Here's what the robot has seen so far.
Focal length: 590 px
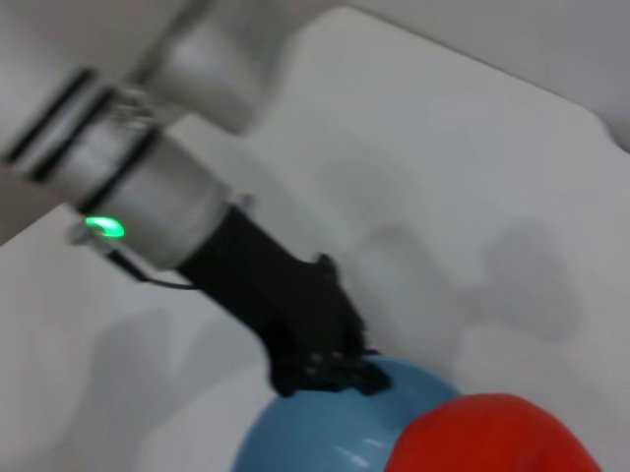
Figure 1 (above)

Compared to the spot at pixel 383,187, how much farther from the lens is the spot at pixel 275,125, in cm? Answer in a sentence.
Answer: My estimate is 11.9 centimeters.
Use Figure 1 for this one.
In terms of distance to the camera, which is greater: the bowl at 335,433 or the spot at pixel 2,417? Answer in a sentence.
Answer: The spot at pixel 2,417, it's more distant.
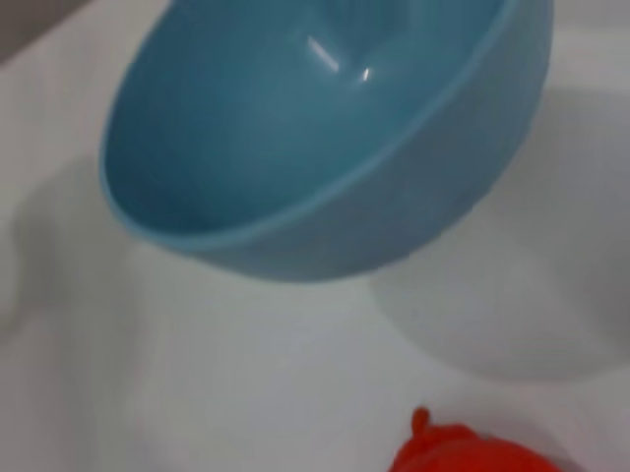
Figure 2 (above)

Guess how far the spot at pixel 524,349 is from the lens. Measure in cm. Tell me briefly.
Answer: Approximately 25.2 centimeters.
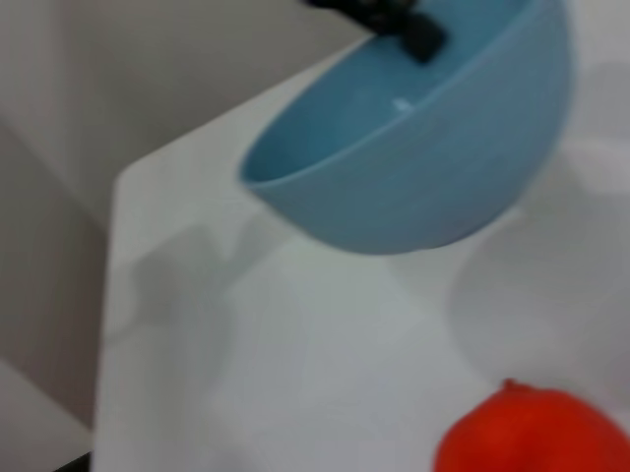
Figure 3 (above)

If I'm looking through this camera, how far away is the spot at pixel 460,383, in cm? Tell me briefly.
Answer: 33.0 centimeters, roughly.
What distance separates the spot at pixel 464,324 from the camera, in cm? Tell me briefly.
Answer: Maybe 35.8 centimeters.
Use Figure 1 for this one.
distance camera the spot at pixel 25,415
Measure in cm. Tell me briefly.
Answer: Approximately 53.3 centimeters.
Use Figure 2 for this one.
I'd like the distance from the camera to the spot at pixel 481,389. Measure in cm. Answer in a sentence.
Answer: Its depth is about 25.1 centimeters.
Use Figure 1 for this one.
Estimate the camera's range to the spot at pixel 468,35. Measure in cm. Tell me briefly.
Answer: Roughly 62.6 centimeters from the viewpoint.
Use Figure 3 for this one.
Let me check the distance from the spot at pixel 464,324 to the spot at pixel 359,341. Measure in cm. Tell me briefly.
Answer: Roughly 6.7 centimeters in a straight line.
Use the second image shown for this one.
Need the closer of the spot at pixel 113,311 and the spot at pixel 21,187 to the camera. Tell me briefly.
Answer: The spot at pixel 113,311, I think.
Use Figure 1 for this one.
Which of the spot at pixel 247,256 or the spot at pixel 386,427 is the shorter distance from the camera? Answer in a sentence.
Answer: Pretty sure it's the spot at pixel 247,256.
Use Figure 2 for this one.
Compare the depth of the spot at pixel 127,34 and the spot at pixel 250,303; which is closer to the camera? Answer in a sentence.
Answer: The spot at pixel 250,303 is in front.
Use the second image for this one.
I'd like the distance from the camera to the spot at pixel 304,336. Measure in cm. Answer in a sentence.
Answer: It's about 29.8 centimeters away.
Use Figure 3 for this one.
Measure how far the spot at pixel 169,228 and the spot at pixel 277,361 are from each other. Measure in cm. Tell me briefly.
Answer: 24.3 centimeters or so.
